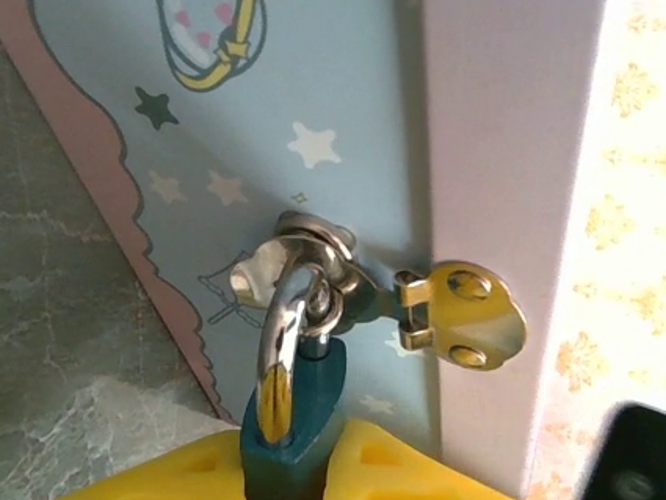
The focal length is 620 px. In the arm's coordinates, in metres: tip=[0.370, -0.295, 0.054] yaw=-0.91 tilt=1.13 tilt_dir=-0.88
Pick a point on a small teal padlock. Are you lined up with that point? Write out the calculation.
Small teal padlock: pixel (292, 427)
Where the gripper would land if it went straight down: (78, 389)
Offset right in the image: about -0.011 m (measured parallel to the ground, though from here the point appears right of the landing spot)
Offset up in the image: about 0.017 m (measured parallel to the ground, though from here the point appears below the landing spot)
Image right, in the arm's axes = (cos(yaw), sin(yaw)) = (cos(-0.91), sin(-0.91)) = (0.614, -0.790)
Image up, in the arm's axes = (-sin(yaw), cos(yaw)) = (0.790, 0.614)
Move = offset right * image right + offset up * image up = -0.011 * (0.614, -0.790) + 0.017 * (0.790, 0.614) = (0.007, 0.019) m
New position = tip + move = (0.370, -0.295) + (0.007, 0.019) = (0.377, -0.276) m
Length of the move = sqrt(0.007^2 + 0.019^2) = 0.02025 m
Lined up (within 0.02 m)? 0.02025 >= 0.02, so no
